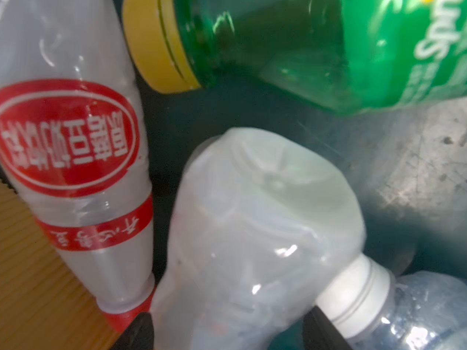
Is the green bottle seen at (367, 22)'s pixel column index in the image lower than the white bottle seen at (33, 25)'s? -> no
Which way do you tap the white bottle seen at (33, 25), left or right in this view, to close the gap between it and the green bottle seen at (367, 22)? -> right
